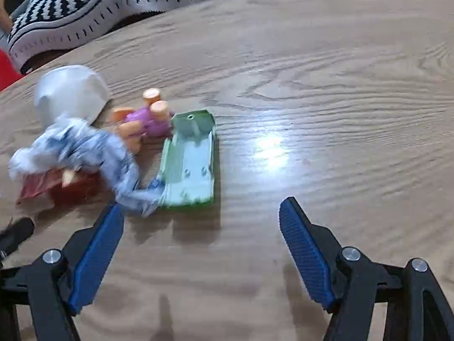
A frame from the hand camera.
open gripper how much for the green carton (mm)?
Around 37 millimeters
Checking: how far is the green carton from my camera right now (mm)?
Around 185 millimeters
